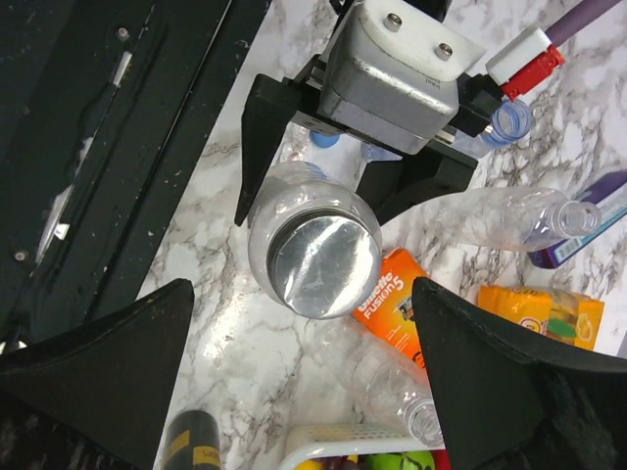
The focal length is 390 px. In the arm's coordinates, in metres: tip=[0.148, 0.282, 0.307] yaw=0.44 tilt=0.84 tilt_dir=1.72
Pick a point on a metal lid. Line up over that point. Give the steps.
Metal lid: pixel (323, 255)
Going straight down, the gripper lands at: (284, 276)
Error right in the picture ≈ 0.018 m
Error up in the picture ≈ 0.009 m
Picture right, in the arm's axes = (cos(yaw), sin(yaw)) = (cos(0.44), sin(0.44)) = (0.905, 0.426)
Picture up, in the arm's axes = (-sin(yaw), cos(yaw)) = (-0.426, 0.905)
Move = error right * picture right + error up * picture up = 0.018 * (0.905, 0.426) + 0.009 * (-0.426, 0.905) = (0.012, 0.016) m
New position = tip + move = (0.148, 0.282) + (0.012, 0.016) = (0.160, 0.298) m
Length of the move = sqrt(0.012^2 + 0.016^2) = 0.02000 m
Lined up to begin with (within 0.02 m)? 0.02000 >= 0.02, so no
